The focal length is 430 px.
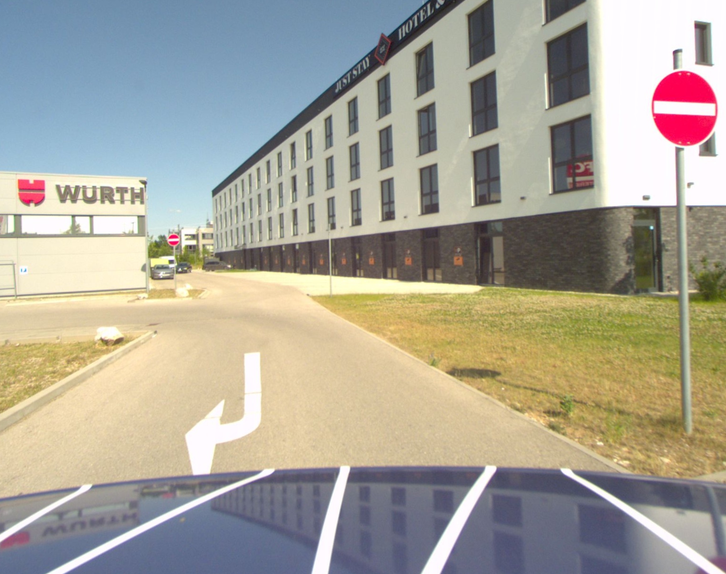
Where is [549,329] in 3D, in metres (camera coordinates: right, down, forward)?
(3.61, 0.80, 8.62)

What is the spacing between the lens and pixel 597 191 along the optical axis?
14497 mm

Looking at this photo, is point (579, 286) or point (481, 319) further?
point (579, 286)

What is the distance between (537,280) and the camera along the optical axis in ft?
55.5

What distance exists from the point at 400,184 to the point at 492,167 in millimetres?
6708

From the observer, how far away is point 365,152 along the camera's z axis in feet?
91.4

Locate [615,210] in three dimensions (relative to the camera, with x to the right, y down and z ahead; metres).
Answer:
(8.18, -2.50, 14.13)

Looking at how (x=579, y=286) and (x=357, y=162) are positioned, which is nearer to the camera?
(x=579, y=286)

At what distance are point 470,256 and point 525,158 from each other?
198 inches

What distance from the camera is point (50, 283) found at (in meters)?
22.5

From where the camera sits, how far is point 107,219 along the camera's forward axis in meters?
23.7

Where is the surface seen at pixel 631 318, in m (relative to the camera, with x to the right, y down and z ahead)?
(5.74, 0.63, 9.56)

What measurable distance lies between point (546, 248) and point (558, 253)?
1.76 feet

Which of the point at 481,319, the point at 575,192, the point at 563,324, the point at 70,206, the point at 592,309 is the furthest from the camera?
the point at 70,206

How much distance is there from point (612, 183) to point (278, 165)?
118 ft

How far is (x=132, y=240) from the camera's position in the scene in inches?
955

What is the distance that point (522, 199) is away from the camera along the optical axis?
1722cm

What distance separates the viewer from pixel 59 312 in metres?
16.5

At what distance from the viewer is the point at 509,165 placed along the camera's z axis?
17.6 meters

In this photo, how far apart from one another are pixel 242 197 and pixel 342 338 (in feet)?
179

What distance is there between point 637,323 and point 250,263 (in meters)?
52.3

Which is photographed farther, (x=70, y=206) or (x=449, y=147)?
(x=70, y=206)

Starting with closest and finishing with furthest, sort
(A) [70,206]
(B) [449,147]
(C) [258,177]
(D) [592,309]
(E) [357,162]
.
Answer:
(D) [592,309] < (B) [449,147] < (A) [70,206] < (E) [357,162] < (C) [258,177]
